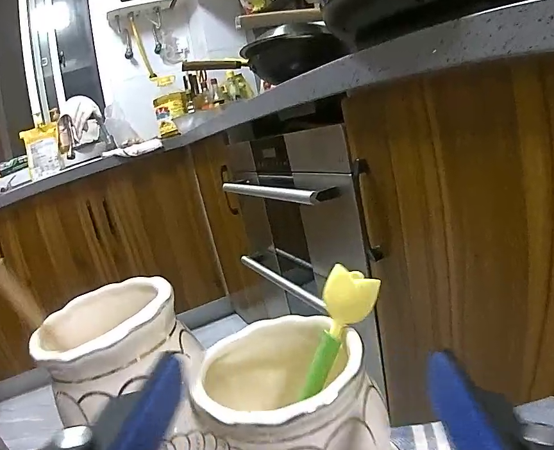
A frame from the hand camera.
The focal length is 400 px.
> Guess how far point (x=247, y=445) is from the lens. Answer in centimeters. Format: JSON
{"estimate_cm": 14.2}
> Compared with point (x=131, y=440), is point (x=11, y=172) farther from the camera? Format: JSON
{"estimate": true}
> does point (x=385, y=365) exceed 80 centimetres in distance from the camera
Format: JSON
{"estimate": false}
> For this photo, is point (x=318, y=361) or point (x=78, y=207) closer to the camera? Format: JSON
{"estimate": "point (x=318, y=361)"}
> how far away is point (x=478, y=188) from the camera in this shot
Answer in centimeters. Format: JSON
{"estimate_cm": 37.2}
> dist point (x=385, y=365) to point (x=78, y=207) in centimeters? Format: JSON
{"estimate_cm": 123.2}
